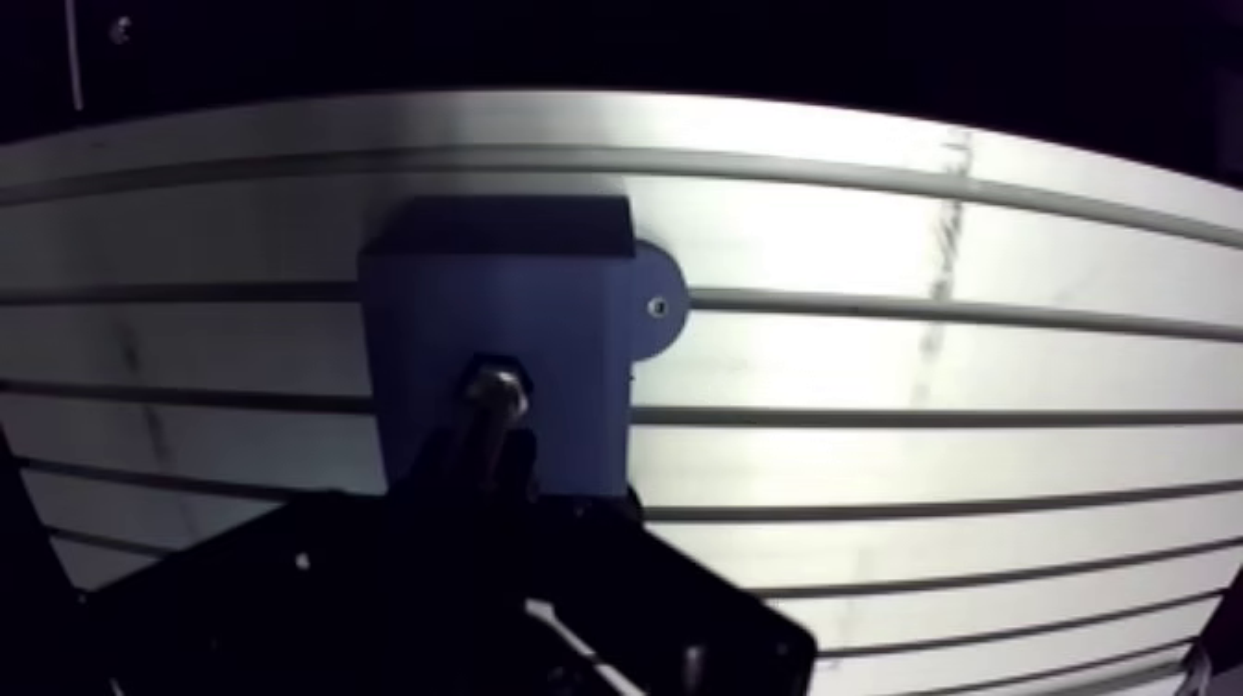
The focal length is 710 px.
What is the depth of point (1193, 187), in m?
0.231
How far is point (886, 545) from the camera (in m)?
0.315
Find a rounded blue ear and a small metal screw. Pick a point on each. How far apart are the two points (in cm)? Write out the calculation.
Rounded blue ear: pixel (663, 295), depth: about 24.7 cm
Small metal screw: pixel (119, 32), depth: about 21.1 cm
Gap in the image plane: about 24.3 cm
Depth gap = 24.7 - 21.1 = 3.6 cm
Distance = sqrt(gap in the image plane^2 + depth gap^2) = sqrt(24.3^2 + 3.6^2) = 24.6 cm
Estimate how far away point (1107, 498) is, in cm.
31.1
